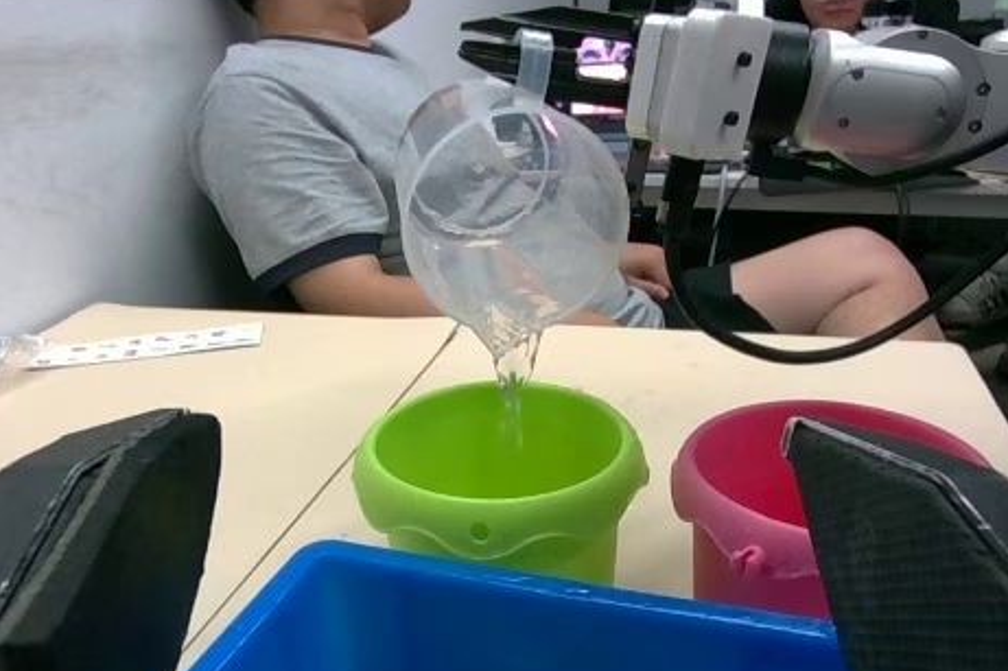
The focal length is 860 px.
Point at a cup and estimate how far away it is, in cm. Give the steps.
Position in the image: (508, 217)
Opposite edges: (423, 108), (587, 306)
Apparent size = √((587 - 423)² + (306 - 108)²) = 257 px
Real size ≈ 11.1 cm
Distance = focal length · real size / apparent size = 860 · 11.1 / 257 = 37.1 cm
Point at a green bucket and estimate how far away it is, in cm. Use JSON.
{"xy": [499, 479], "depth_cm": 40.8}
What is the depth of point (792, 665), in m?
0.26
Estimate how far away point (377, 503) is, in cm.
32.1
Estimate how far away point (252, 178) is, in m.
0.90
